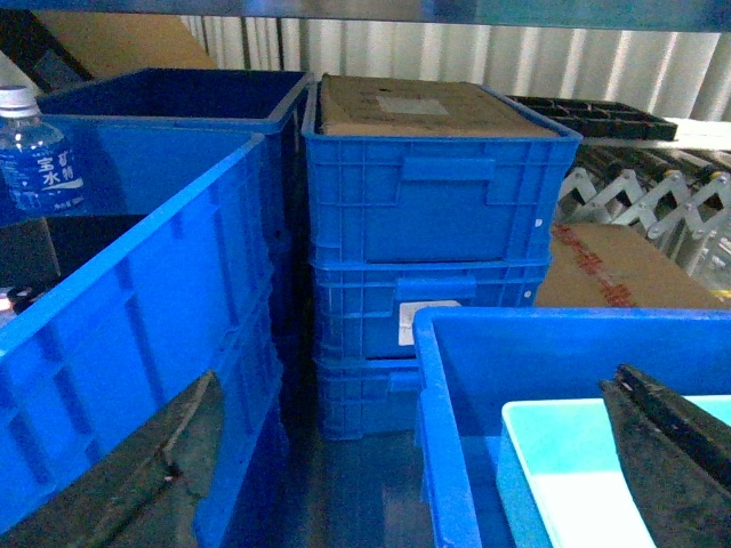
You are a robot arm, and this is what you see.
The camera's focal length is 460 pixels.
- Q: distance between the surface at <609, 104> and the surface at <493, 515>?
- 1285 mm.
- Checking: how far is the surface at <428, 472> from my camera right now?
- 298 mm.
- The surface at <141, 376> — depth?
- 284 mm.
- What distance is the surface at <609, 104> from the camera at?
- 1335 mm.
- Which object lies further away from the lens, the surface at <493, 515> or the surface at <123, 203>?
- The surface at <123, 203>.
